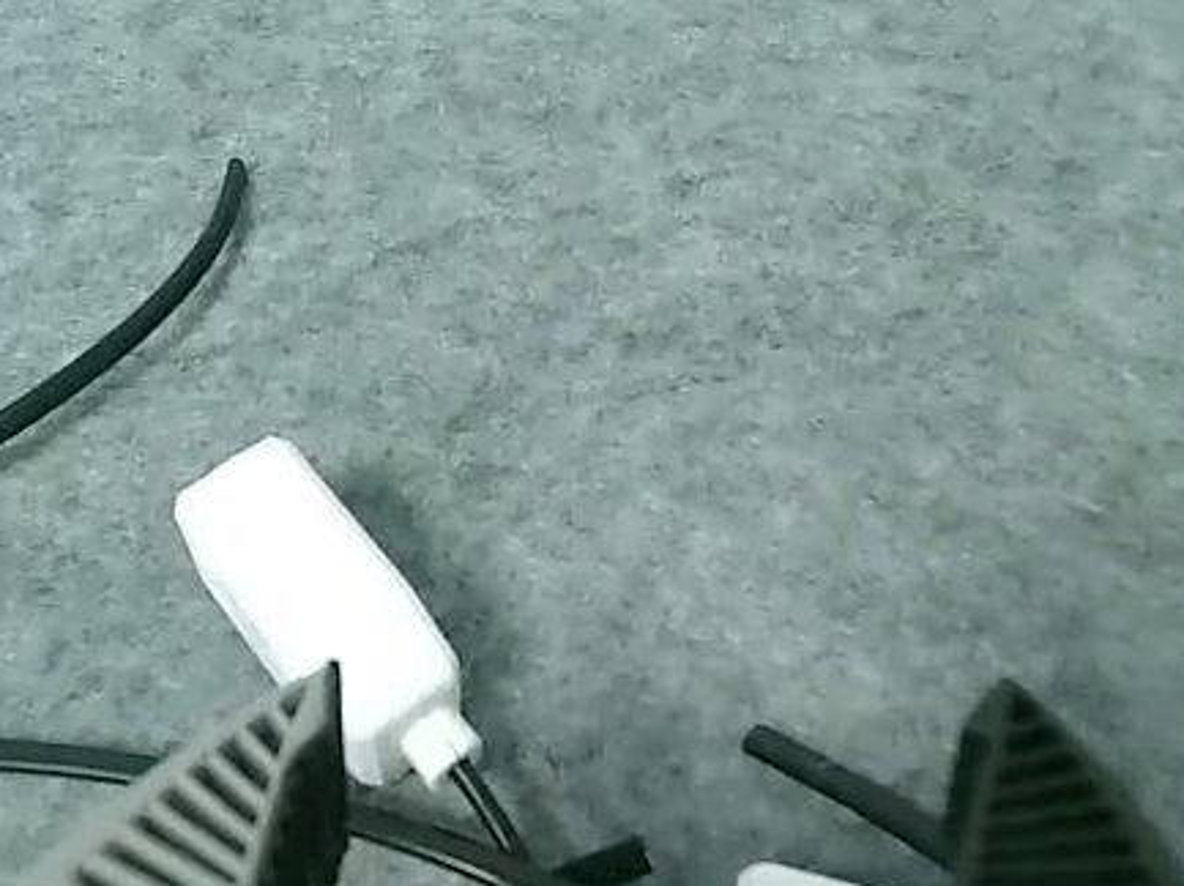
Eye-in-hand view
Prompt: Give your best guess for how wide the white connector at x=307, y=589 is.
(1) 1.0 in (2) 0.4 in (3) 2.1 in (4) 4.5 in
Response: (1)

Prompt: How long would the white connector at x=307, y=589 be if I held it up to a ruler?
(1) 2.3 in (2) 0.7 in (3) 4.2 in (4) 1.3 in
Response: (1)

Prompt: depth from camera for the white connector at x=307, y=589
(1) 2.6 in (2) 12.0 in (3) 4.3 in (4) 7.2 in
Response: (4)

